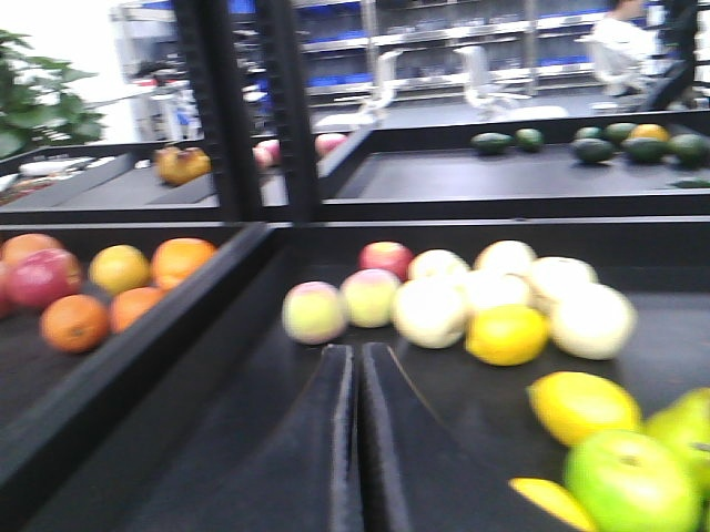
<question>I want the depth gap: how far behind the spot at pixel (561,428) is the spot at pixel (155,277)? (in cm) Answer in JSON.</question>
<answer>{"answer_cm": 35.6}</answer>
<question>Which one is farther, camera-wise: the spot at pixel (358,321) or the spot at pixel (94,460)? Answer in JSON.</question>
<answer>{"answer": "spot at pixel (358,321)"}</answer>
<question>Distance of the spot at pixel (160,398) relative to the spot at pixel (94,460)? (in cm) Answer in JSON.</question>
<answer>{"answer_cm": 9.7}</answer>
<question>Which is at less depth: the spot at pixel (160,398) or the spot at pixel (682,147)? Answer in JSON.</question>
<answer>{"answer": "spot at pixel (160,398)"}</answer>
